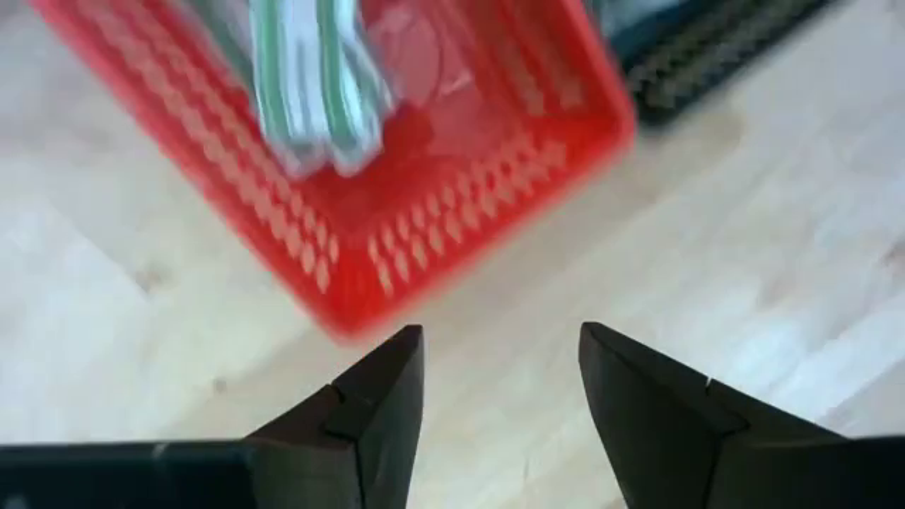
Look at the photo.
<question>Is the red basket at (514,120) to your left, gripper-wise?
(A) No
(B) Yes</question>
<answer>A</answer>
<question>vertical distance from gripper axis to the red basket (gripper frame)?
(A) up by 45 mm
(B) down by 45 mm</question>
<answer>A</answer>
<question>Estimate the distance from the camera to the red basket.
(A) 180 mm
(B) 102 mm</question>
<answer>A</answer>
